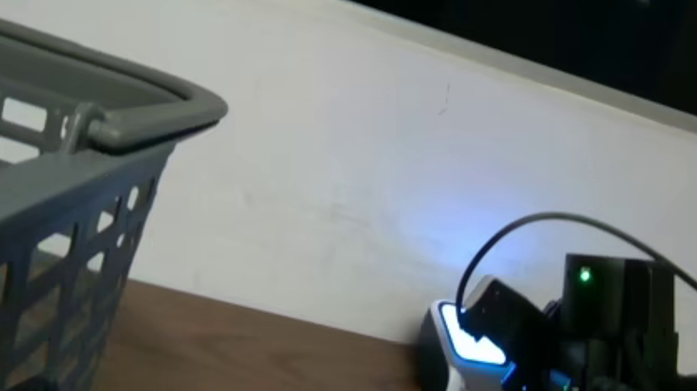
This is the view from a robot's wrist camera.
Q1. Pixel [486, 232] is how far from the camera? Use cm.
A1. About 65.6 cm.

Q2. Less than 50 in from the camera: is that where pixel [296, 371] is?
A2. yes

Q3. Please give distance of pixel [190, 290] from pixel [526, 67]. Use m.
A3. About 0.469 m.

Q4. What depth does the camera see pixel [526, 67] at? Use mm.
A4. I'd say 638 mm.

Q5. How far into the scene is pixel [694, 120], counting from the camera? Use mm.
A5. 675 mm, roughly.

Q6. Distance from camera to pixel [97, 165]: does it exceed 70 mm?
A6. yes

